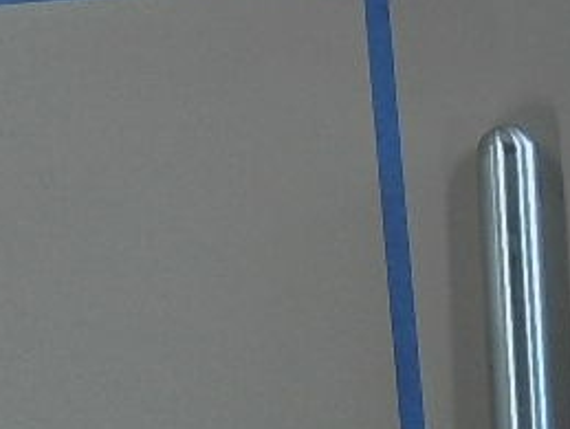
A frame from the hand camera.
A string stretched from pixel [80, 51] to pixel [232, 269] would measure 0.108 m.
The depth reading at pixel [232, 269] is 0.419 m.
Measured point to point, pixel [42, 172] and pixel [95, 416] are 0.101 m apart.
